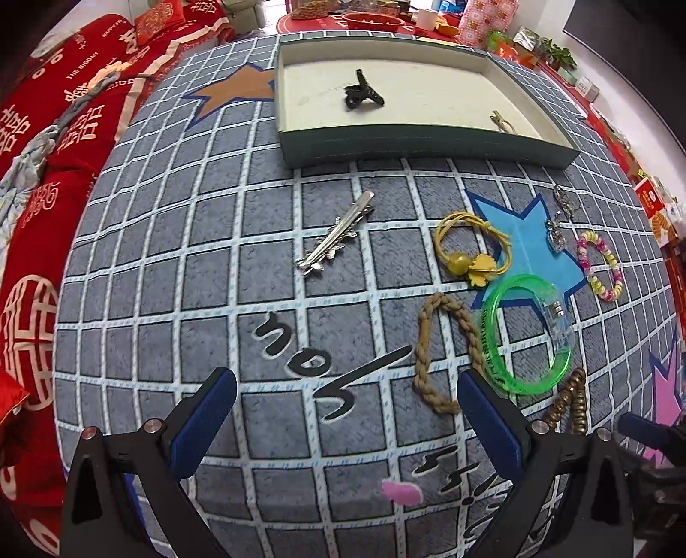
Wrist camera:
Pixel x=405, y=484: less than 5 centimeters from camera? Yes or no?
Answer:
no
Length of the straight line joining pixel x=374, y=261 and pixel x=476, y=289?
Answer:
6.5 centimeters
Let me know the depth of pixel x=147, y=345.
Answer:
13.0 centimeters
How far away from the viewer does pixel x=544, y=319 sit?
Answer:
14.1 centimeters
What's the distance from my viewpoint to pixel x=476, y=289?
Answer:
14.5 centimeters
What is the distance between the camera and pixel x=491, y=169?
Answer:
17.7 centimeters
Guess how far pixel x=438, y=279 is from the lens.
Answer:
14.7 centimeters
